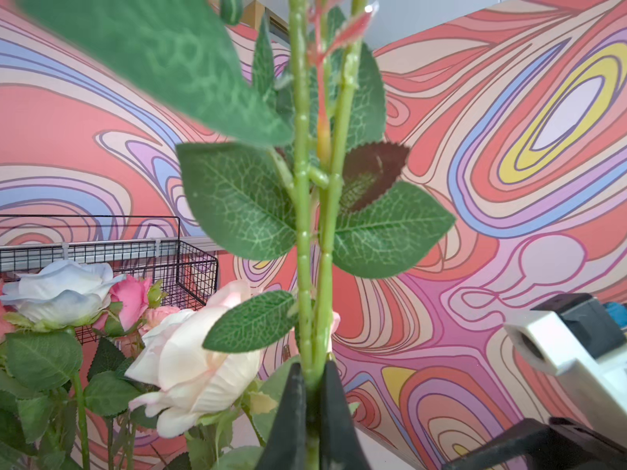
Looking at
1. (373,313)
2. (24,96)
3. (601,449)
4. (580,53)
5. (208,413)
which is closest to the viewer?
(208,413)

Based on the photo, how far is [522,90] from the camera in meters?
0.501

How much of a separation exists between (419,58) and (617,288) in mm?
557

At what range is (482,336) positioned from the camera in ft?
1.863

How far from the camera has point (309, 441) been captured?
3.22 inches

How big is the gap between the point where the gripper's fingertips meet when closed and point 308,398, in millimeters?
11

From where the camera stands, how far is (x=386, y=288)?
701 mm

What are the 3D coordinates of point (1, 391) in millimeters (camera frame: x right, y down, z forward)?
(-245, 115, 200)

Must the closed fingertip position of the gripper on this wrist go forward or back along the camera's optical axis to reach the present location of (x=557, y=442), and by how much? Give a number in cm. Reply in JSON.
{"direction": "forward", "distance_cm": 8.9}

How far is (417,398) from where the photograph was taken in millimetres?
663

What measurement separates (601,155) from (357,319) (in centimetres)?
58.5

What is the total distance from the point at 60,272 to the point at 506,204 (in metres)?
0.672

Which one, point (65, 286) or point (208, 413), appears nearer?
point (208, 413)

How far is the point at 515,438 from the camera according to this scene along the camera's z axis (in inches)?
7.40

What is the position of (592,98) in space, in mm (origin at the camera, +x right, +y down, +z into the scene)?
(462, -213, 447)

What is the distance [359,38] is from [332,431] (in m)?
0.095

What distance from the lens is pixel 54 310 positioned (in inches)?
8.22

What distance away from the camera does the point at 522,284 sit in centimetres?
52.1

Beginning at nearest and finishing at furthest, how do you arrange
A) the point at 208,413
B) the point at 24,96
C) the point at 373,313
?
the point at 208,413 → the point at 24,96 → the point at 373,313

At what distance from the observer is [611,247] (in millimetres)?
446

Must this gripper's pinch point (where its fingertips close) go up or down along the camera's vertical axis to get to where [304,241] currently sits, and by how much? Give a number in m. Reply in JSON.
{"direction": "up", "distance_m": 0.047}

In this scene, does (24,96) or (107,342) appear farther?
(24,96)

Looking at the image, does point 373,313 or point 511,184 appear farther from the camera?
point 373,313

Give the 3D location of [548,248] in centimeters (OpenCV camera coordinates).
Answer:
(42.9, 2.4, 49.4)

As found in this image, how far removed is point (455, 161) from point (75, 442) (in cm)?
70.6

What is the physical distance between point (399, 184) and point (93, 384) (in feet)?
1.011

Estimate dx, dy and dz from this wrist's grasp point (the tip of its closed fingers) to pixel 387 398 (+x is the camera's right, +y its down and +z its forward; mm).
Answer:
(199, 361, 619)
